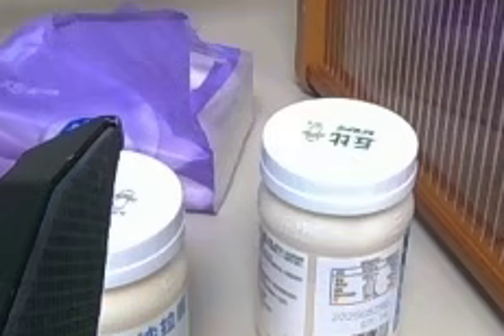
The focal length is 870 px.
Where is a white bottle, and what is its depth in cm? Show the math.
Pixel: (337, 156)
Edge pixels: (260, 233), (404, 243)
Span in the image = sqrt((404 - 260)^2 + (243 - 233)^2) = 144 px
Actual span: about 5.0 cm
Depth = focal length * actual span / span in the image = 870 * 5.0 / 144 = 30.2 cm
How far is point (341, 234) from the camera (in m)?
0.291
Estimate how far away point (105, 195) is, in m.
0.102
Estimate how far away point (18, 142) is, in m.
0.383
